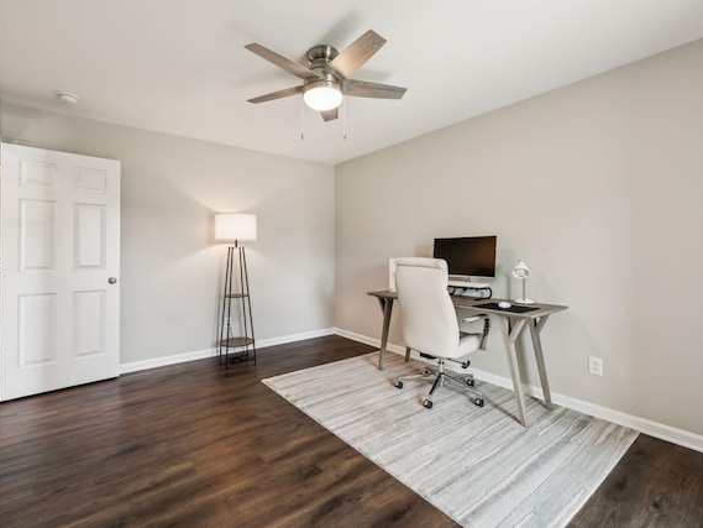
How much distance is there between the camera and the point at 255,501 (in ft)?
5.28

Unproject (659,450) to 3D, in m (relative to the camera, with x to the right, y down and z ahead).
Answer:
(1.86, 1.13, 2.16)

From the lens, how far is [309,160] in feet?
15.1

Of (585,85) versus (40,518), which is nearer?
(40,518)

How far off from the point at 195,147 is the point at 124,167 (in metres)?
0.76

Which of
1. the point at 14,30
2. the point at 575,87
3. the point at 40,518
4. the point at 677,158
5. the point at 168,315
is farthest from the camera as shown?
the point at 168,315

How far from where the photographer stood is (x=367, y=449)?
206cm

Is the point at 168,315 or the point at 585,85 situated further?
the point at 168,315

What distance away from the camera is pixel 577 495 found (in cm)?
173

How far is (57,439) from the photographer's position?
2.07 metres

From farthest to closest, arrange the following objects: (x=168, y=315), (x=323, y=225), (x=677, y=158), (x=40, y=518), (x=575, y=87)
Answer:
(x=323, y=225) → (x=168, y=315) → (x=575, y=87) → (x=677, y=158) → (x=40, y=518)

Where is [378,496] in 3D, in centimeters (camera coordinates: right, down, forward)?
(13, 115, 168)

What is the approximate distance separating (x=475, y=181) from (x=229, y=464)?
9.89 feet

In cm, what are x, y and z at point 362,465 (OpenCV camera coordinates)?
(6, 114, 191)

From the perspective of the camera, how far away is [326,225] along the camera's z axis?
15.9 ft

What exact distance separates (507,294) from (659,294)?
965 millimetres

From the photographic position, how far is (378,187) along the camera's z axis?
4256 millimetres

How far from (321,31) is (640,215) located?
93.3 inches

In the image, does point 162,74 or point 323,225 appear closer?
point 162,74

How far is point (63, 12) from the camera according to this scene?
172 centimetres

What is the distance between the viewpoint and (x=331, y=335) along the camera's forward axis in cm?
482

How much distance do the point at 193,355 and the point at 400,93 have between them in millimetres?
3319

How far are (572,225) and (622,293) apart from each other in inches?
22.6
